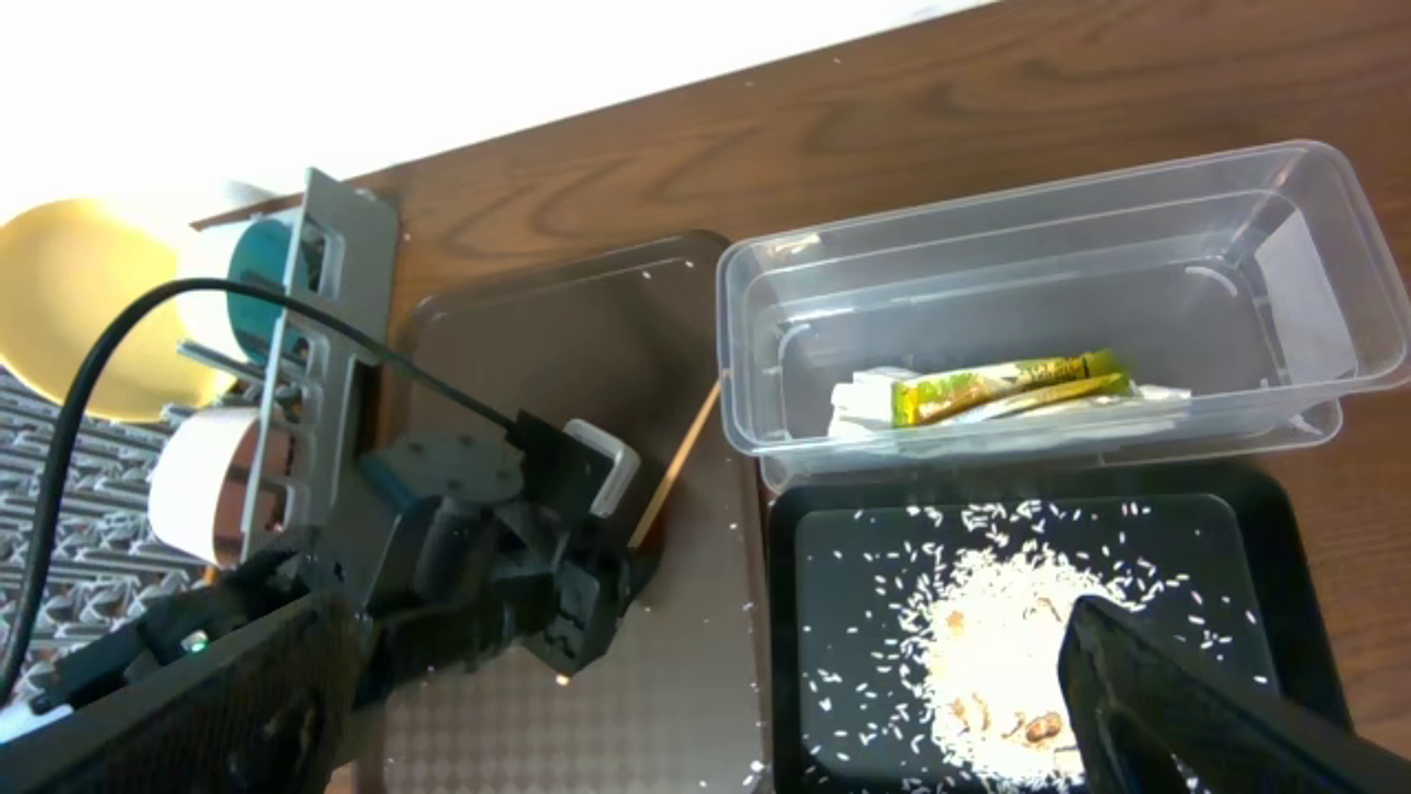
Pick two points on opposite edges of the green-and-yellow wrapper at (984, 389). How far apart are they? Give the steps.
Actual span ≈ 12.7 cm
Endpoints: (893, 405), (1119, 367)
Span in pixels = √((1119 - 893)² + (405 - 367)²) = 229 px
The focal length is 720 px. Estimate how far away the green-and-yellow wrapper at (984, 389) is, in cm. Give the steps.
Depth = focal length × actual span / span in pixels = 720 × 12.7 / 229 = 39.9 cm
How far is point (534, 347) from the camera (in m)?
0.572
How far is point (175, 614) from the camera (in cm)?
27.1
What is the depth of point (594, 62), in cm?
59.5
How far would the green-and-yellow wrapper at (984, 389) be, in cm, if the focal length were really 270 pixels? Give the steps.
Depth = focal length × actual span / span in pixels = 270 × 12.7 / 229 = 15.0 cm
